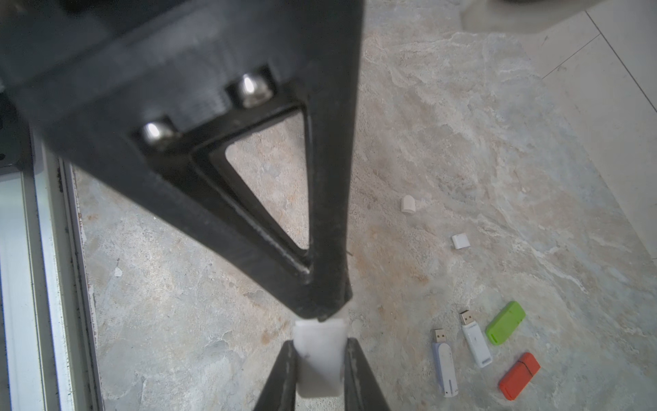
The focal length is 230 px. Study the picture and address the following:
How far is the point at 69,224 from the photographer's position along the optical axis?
0.222m

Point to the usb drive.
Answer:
(321, 350)

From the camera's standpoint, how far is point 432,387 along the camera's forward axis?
242mm

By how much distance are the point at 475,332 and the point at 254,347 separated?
9.51 inches

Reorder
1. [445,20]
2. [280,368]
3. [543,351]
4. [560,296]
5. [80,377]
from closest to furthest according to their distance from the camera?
[280,368] < [80,377] < [543,351] < [560,296] < [445,20]

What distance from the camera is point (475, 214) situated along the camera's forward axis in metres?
0.311

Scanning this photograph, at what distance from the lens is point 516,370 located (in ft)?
0.844

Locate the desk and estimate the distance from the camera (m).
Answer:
(480,149), 0.343 m

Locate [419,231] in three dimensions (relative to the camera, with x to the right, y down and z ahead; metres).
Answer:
(0.125, 0.016, 0.289)

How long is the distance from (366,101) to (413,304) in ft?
0.859

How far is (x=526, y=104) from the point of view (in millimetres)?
384

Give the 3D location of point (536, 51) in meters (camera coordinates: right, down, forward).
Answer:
(0.384, -0.274, 0.407)

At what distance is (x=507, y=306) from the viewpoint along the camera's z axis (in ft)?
0.917

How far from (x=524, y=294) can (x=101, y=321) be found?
46.3 cm

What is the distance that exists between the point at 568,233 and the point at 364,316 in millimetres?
331

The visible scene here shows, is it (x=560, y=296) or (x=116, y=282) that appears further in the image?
(x=560, y=296)

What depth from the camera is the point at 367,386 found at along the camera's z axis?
6.8 centimetres

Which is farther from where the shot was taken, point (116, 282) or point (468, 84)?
point (468, 84)

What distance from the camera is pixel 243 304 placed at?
0.754ft
